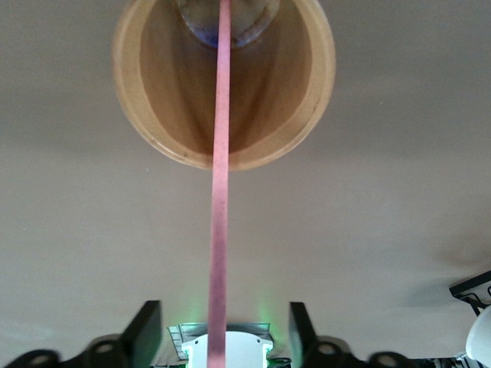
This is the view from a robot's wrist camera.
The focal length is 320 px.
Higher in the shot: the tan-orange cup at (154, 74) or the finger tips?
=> the tan-orange cup at (154, 74)
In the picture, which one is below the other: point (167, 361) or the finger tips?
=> point (167, 361)
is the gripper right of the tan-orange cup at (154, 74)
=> yes
